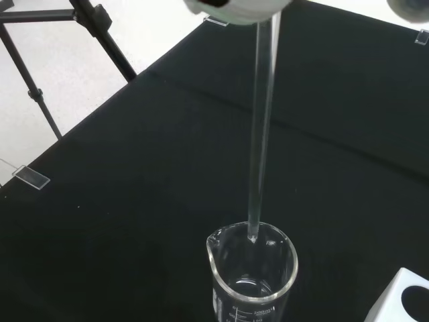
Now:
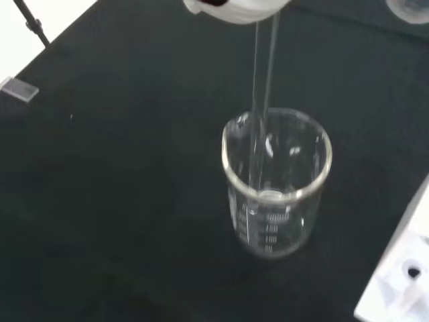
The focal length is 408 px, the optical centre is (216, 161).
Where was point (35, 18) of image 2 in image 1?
[38, 88]
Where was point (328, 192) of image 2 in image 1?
[300, 290]
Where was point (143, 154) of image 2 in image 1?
[140, 245]
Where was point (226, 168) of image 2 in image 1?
[215, 274]
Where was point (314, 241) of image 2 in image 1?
out of view
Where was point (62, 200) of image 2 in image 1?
[66, 286]
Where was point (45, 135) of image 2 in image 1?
[53, 222]
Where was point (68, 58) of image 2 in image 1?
[77, 151]
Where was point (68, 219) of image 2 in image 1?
[70, 304]
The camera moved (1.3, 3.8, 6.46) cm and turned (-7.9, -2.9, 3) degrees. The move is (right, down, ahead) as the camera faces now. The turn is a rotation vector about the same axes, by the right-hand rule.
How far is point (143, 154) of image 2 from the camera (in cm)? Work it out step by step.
Match in image 1: (140, 245)
Lens distortion: small
Corrected for the turn = (140, 245) rotated by (7.9, 2.9, -3) degrees = (165, 190)
Shift in y = 190 − 154 = 36 px
Pixels from centre = 190 − 161 = 29 px
Depth = (focal length × move down − pixels from centre × move ahead) ÷ shift = (408 × 3.8 − 29 × 6.46) ÷ 36 = (1550.4 − 187.34) ÷ 36 = 1363.06 ÷ 36 = 37.9 cm
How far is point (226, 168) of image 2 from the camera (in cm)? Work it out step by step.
Match in image 1: (215, 274)
Lens distortion: small
Corrected for the turn = (215, 274) rotated by (7.9, 2.9, -3) degrees = (240, 215)
Shift in y = 215 − 168 = 47 px
Pixels from centre = 215 − 161 = 54 px
Depth = (focal length × move down − pixels from centre × move ahead) ÷ shift = (408 × 3.8 − 54 × 6.46) ÷ 47 = (1550.4 − 348.84) ÷ 47 = 1201.56 ÷ 47 = 25.6 cm
